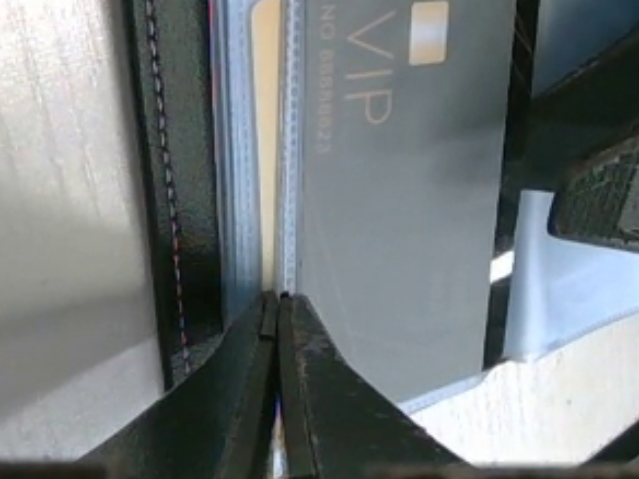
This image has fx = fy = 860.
depth reading for the card holder @ (152, 178)	134 mm
point (1, 18) / point (309, 143) distance	52 mm
tan-gold card (x, y)	(265, 145)
can see the dark grey card	yes
3D dist point (355, 33) to point (213, 228)	40 mm
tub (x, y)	no tub in view
